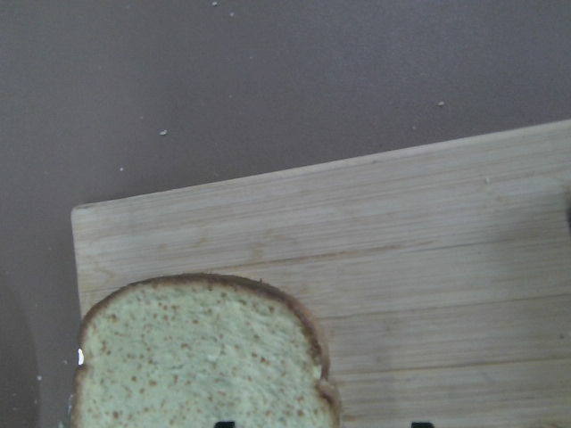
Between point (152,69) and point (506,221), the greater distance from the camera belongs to point (152,69).
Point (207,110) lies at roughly 206 millimetres from the camera.
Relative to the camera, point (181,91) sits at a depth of 210 millimetres.
